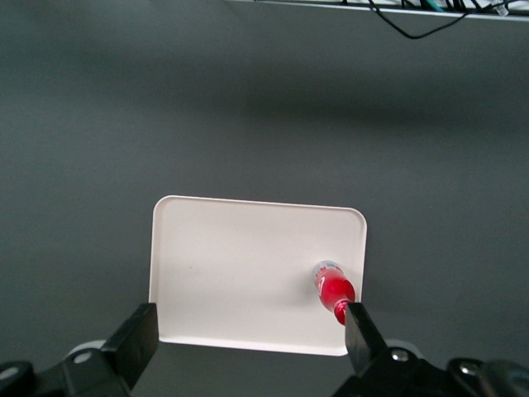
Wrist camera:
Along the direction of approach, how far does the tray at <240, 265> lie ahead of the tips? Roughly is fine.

41 cm

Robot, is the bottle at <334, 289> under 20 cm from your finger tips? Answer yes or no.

no

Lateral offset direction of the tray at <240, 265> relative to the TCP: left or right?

left

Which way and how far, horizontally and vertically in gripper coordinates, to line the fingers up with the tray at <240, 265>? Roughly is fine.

left by 4 cm, then down by 12 cm

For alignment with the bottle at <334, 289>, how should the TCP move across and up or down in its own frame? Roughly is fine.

right by 10 cm, then down by 11 cm

